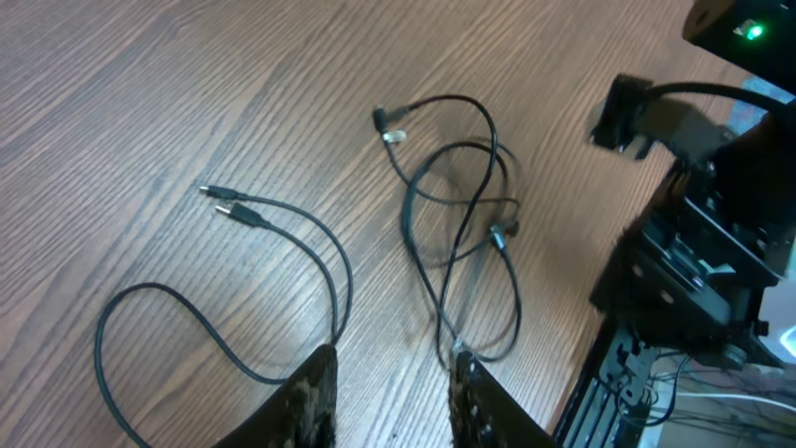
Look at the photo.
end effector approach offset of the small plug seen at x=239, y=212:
0.263 meters
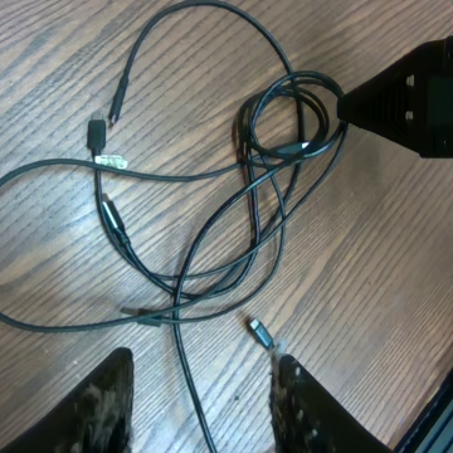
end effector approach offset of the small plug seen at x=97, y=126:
0.238 meters
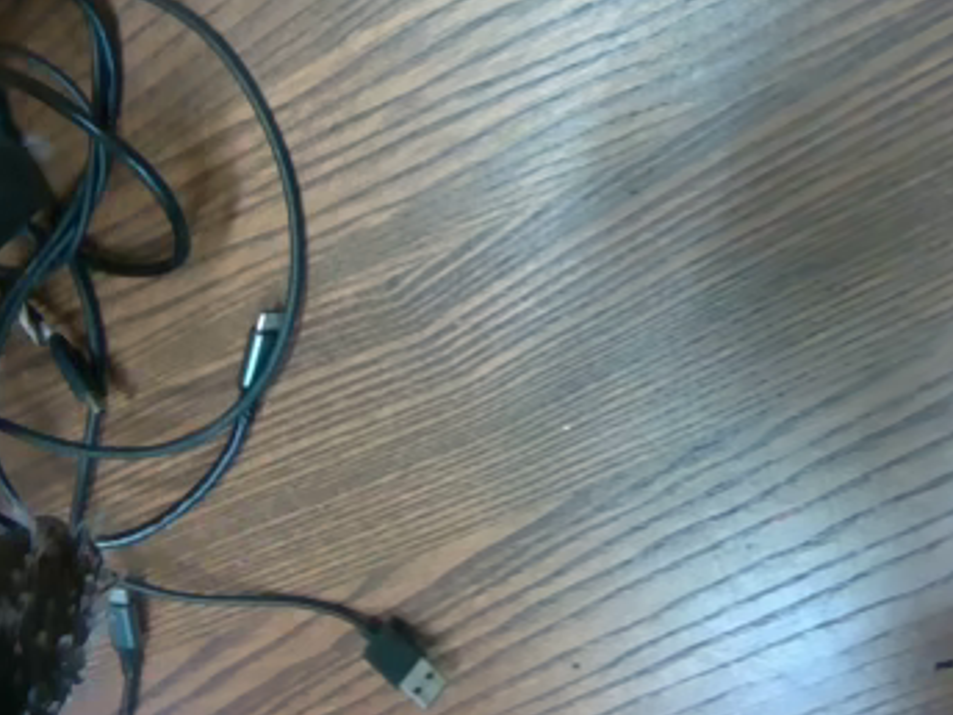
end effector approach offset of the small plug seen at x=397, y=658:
0.153 meters
